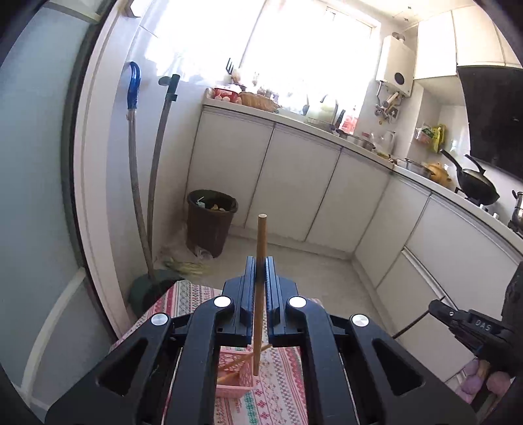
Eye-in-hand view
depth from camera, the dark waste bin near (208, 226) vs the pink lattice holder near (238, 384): farther
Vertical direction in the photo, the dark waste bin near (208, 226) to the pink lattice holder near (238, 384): down.
